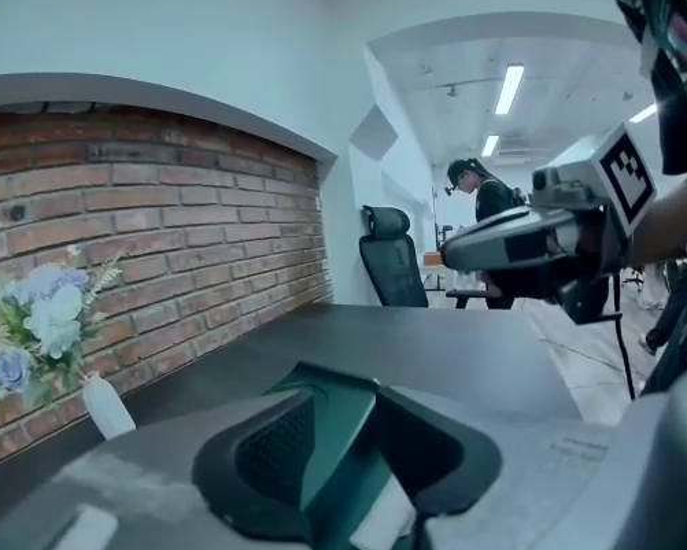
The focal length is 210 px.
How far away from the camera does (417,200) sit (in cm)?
223.2

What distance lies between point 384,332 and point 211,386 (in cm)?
42.7

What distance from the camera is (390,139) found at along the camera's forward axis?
101.2 cm

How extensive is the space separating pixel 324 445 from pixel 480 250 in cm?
22.3

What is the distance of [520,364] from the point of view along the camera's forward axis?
0.292m

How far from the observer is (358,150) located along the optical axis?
37.09 inches

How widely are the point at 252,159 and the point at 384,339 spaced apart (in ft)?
2.357

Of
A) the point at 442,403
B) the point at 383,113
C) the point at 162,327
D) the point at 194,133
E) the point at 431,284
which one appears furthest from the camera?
the point at 431,284

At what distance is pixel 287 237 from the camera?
2.595 feet

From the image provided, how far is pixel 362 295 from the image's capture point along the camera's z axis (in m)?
1.001

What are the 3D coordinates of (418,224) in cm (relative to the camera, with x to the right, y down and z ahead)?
(96.6, -65.5, 253.0)

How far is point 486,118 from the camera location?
2.337 m

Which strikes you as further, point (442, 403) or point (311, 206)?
point (311, 206)

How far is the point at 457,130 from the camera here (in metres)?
2.777

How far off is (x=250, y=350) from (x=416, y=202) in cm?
231.7

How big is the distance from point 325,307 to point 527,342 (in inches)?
25.34

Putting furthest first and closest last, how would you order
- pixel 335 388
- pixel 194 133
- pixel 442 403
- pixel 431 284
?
pixel 431 284 > pixel 194 133 > pixel 335 388 > pixel 442 403

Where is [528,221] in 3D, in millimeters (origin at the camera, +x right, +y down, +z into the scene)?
(147, -44, 130)

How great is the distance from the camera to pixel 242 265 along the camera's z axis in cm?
61.5

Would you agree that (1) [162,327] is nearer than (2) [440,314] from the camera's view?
Yes

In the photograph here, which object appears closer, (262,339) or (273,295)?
(262,339)

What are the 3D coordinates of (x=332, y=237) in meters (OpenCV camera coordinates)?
(-0.053, -0.182, 1.000)

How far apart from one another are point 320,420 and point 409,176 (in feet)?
7.126
